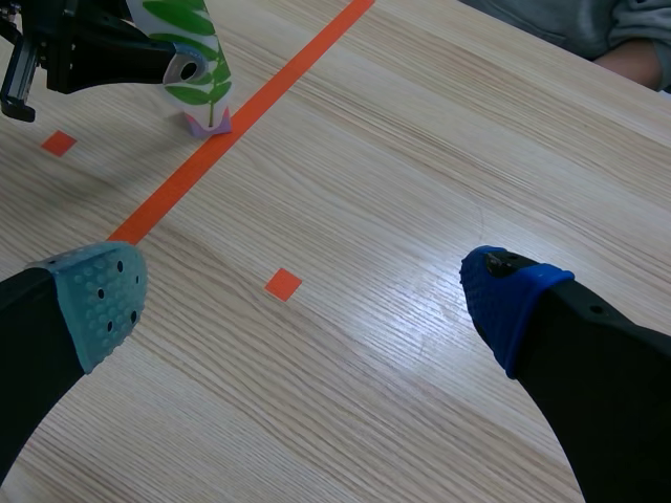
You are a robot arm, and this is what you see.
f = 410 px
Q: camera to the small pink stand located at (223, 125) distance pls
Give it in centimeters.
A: ~34.5 cm
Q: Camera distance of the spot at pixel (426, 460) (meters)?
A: ~0.261 m
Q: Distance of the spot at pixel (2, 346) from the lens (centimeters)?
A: ~7.0 cm
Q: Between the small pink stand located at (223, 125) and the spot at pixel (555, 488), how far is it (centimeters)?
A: ~36.3 cm
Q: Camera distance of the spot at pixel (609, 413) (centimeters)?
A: ~6.9 cm
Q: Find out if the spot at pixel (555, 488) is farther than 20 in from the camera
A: No
